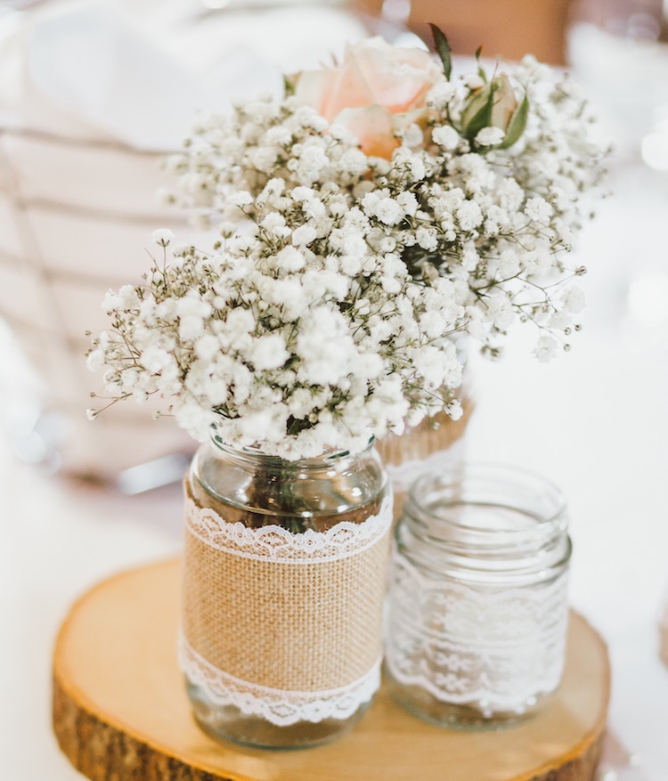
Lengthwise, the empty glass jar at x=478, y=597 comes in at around 11.0 centimeters.
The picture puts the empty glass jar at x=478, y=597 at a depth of 59.5 centimeters.
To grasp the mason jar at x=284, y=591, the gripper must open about 7.7 centimeters.
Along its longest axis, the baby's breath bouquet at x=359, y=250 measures 21.2 centimeters.
